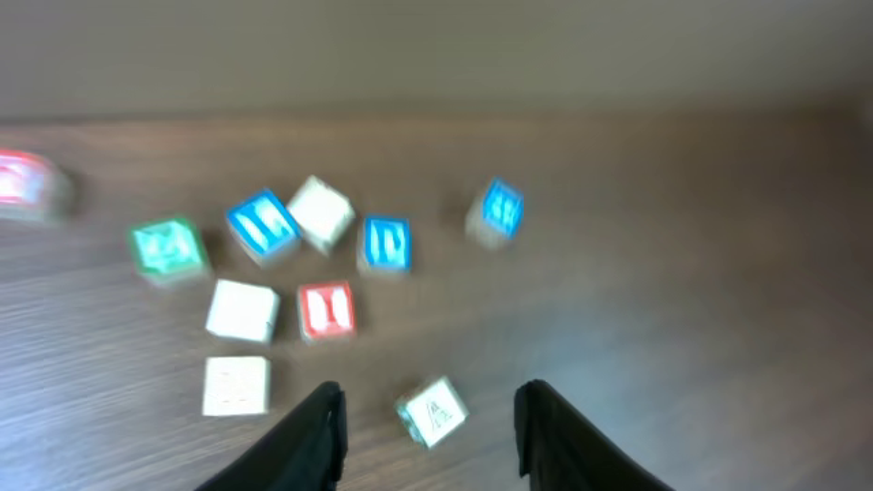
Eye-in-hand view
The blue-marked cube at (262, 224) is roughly 3cm across.
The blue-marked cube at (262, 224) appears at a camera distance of 27cm.
